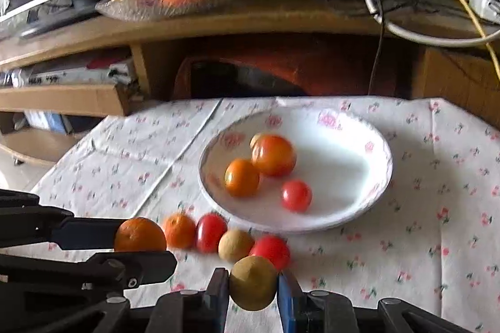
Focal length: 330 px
If a report wrongly lists one of the shiny red tomato at x=296, y=193 or the white flowered bowl at x=343, y=154 as the smaller, which one does it list?
Answer:
The white flowered bowl
If you covered the half of the photo that doesn't show the part of the white flowered bowl at x=343, y=154, which half would stay visible, right or left?
Answer:
Right
